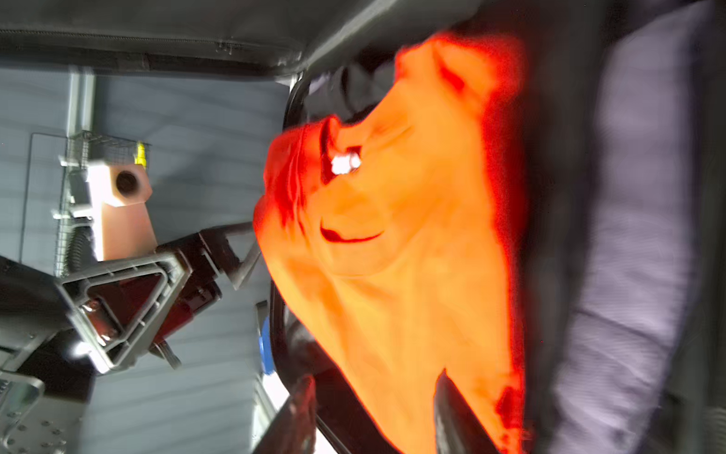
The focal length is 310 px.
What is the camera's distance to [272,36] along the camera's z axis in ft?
0.97

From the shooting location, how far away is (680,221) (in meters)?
0.10

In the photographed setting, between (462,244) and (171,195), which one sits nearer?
(462,244)

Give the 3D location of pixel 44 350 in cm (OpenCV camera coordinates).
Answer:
(-26.5, 9.7, 27.5)

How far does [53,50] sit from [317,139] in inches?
8.54

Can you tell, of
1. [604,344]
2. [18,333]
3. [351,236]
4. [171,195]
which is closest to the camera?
[604,344]

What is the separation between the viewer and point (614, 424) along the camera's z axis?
12.3 centimetres

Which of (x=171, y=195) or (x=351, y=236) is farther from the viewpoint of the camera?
(x=171, y=195)

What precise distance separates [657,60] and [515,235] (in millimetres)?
71

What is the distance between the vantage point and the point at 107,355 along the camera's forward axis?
0.683 feet

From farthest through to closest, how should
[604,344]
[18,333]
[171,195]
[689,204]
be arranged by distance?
[171,195], [18,333], [604,344], [689,204]

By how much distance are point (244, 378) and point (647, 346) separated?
871 mm

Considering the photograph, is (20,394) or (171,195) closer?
(20,394)

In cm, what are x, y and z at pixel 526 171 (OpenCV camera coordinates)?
(6.9, -2.2, 12.6)

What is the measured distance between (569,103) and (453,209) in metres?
0.06

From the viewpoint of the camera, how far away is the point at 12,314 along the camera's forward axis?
9.57 inches

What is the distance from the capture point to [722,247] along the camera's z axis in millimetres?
91

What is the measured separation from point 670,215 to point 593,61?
0.195 feet

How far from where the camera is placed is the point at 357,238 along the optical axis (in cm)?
20.6

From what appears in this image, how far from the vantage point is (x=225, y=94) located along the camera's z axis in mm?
717

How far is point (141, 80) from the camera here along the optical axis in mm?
635

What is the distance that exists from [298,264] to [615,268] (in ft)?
0.69

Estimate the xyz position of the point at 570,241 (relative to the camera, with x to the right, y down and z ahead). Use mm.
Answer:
(87, 6, 126)
